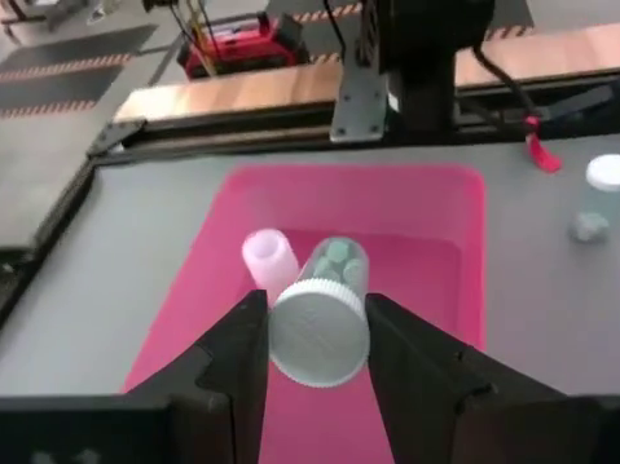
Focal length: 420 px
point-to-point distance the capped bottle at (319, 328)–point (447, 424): 4.2 cm
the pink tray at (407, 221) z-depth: 31.1 cm
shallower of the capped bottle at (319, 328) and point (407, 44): the capped bottle at (319, 328)
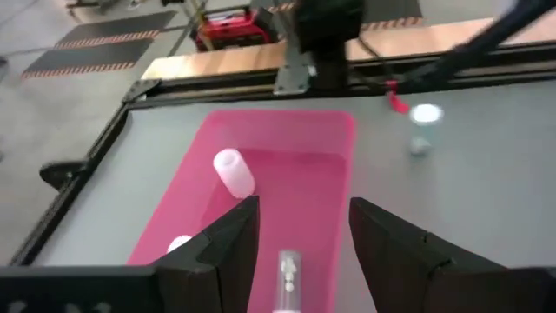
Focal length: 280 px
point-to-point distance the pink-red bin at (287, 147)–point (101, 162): 29.6 cm
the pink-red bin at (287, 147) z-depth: 36.1 cm
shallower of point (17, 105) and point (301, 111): point (301, 111)
